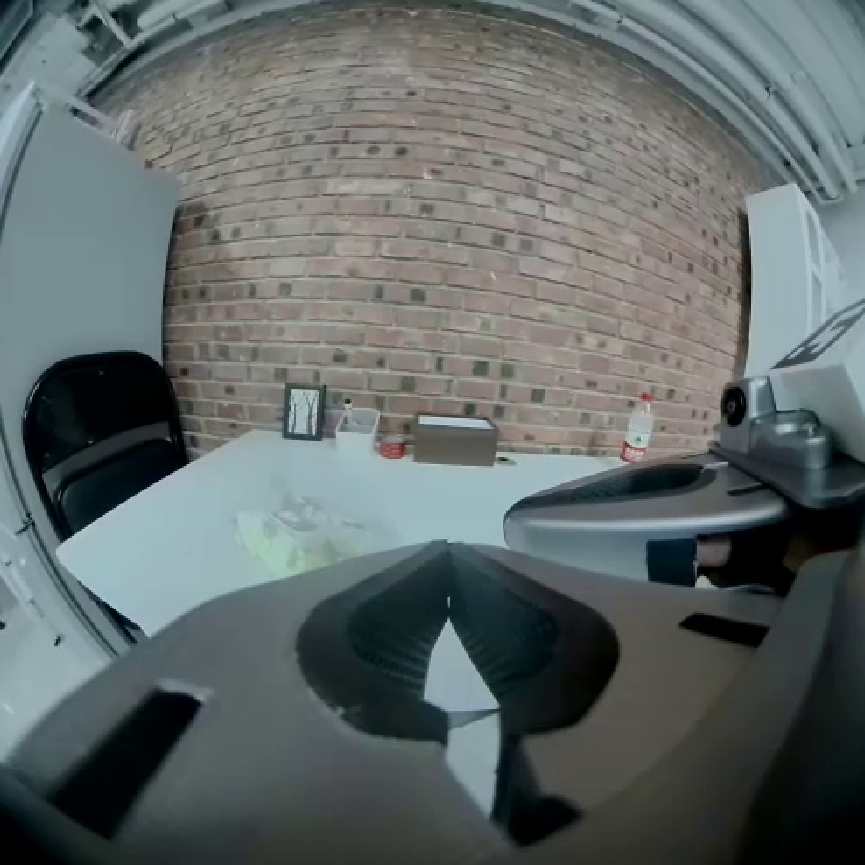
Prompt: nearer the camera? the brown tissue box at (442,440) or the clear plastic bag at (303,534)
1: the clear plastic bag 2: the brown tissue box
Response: 1

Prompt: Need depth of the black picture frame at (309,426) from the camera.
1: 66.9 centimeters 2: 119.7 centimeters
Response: 1

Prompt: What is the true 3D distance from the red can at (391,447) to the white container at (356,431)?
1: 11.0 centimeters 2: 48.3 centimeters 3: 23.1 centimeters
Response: 1

